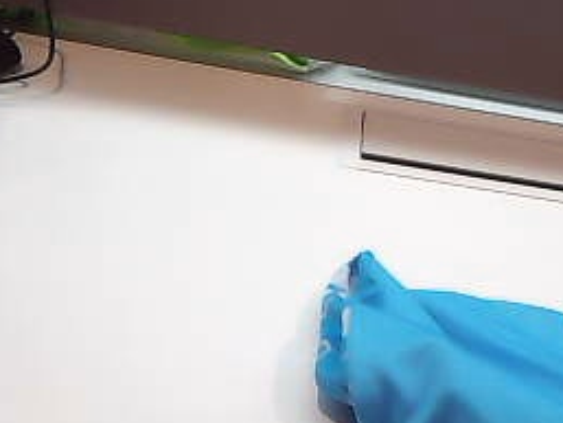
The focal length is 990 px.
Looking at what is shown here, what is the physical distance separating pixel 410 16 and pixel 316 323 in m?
0.351

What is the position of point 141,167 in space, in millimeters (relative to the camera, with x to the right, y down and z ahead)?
(-80, -26, 593)

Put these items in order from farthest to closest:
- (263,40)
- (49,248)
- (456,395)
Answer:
(263,40) > (49,248) > (456,395)

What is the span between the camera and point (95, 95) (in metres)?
0.688

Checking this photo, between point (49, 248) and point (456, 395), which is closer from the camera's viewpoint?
point (456, 395)

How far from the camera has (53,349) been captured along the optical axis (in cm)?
42.7

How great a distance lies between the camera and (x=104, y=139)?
2.052 feet

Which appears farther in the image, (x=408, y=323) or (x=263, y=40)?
(x=263, y=40)

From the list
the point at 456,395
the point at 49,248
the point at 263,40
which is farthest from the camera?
the point at 263,40

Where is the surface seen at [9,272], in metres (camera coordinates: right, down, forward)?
(-0.122, 0.028, 0.476)

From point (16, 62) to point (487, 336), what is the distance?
40.9cm

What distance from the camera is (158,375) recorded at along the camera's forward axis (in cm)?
41.9

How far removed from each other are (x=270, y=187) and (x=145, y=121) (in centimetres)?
11.0

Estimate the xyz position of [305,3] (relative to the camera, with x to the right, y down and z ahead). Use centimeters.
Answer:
(1.8, -15.7, 75.2)

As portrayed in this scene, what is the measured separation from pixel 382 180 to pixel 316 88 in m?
0.159

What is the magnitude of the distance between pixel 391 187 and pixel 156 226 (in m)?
0.158

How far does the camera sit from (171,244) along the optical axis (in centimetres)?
51.7

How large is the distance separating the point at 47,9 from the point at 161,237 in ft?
1.077

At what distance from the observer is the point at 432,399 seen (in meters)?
0.364

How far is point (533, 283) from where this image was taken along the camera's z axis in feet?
1.726

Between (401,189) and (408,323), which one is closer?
(408,323)

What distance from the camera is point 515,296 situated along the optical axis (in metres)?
0.511

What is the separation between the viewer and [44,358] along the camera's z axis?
422 millimetres
